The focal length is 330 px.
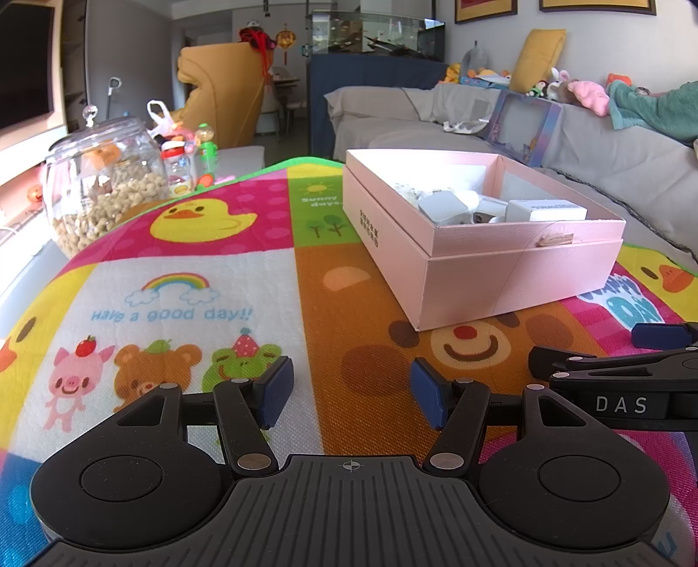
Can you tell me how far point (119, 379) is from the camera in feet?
0.489

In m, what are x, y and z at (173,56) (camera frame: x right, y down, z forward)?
(-2.751, -3.629, 3.596)

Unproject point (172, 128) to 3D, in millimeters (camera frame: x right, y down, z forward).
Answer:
(-635, -573, 947)

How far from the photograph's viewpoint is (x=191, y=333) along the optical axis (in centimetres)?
18.7

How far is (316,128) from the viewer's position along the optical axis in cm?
206.8

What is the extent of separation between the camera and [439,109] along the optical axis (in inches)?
68.81

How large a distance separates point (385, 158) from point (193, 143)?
32.45 inches

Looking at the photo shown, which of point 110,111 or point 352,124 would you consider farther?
point 110,111

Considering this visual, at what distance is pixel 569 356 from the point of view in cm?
13.3

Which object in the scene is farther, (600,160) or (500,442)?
(600,160)

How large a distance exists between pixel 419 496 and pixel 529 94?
149.7 cm

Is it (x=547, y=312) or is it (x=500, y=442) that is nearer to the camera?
(x=500, y=442)

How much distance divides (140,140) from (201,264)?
0.441 meters

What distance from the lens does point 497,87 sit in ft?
4.200

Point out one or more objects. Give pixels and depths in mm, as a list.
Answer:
- yellow armchair (222, 92): 1554 mm
- play mat (174, 262): 253 mm

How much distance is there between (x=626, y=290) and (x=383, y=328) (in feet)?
0.888

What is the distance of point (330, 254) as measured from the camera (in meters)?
0.271

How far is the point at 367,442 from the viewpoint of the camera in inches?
5.32
